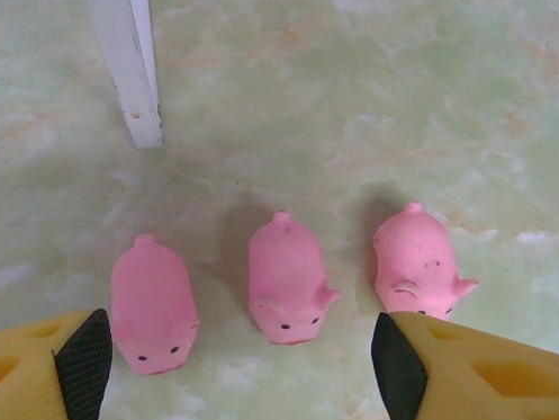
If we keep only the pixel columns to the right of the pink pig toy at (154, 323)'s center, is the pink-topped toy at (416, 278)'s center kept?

yes

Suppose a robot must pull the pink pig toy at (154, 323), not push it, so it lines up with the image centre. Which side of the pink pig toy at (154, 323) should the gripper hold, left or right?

right

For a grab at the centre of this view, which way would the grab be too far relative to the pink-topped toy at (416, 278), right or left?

left

